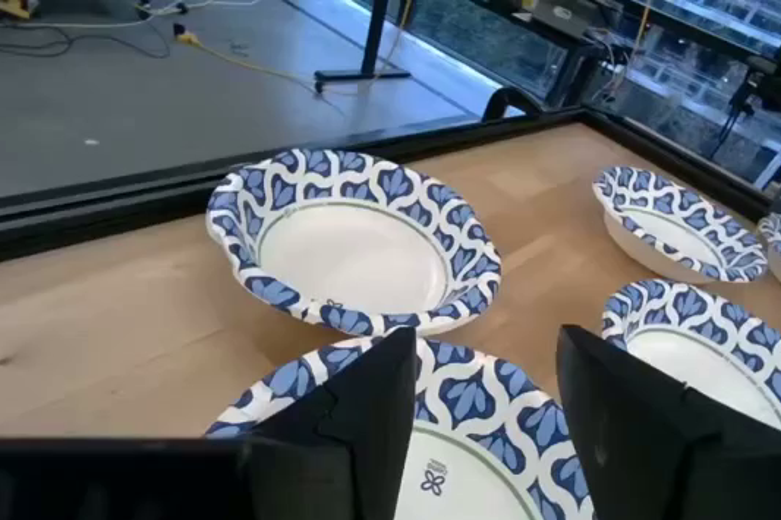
Compared with the jaws, the bowl @ (353, 240) is off to the left.
Along the tool axis, the bowl @ (353, 240) sits beyond the tool tip by 9.3 inches.
